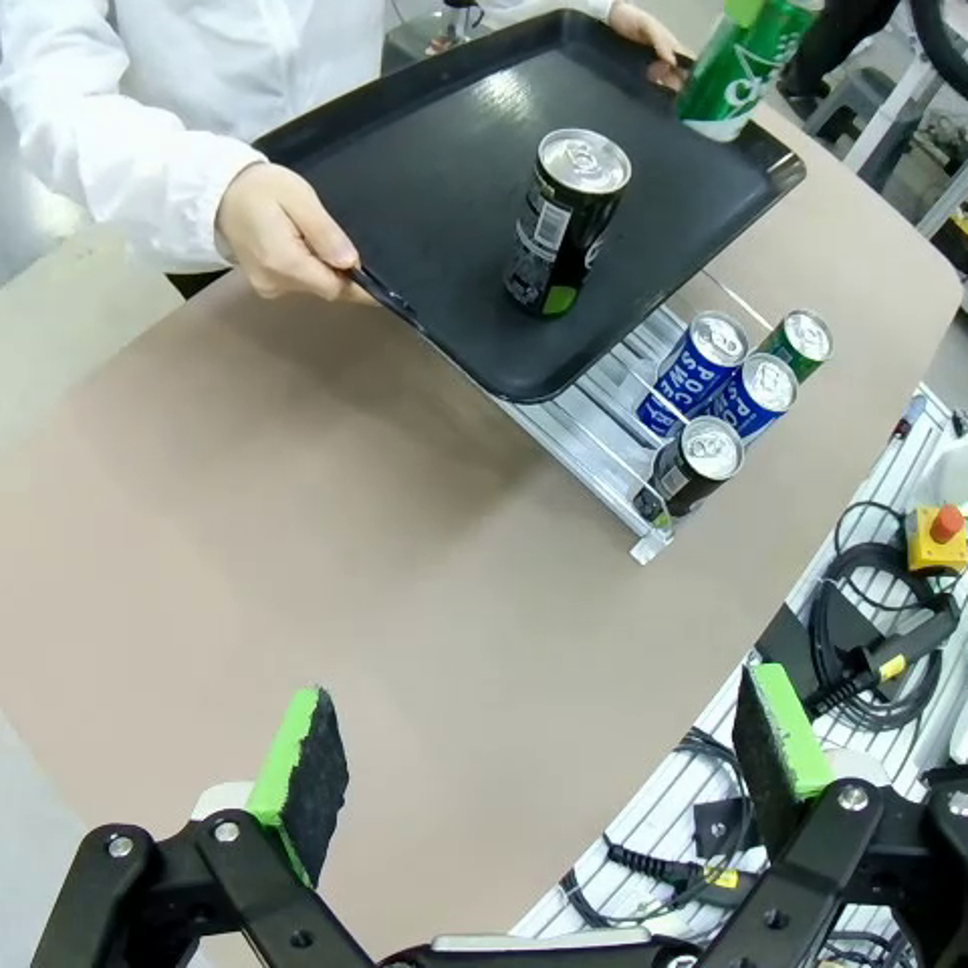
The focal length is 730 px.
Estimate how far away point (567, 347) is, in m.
0.50
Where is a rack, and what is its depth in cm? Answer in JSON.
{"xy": [591, 432], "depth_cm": 65.5}
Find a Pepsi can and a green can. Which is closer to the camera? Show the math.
Pepsi can: pixel (708, 351), depth ~ 54.5 cm
Green can: pixel (753, 45), depth ~ 37.8 cm
Comparison: 37.8 < 54.5
Closer to the camera: green can
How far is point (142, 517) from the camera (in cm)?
56.8
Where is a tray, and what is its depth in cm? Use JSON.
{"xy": [422, 160], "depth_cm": 54.3}
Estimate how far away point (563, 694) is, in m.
0.57
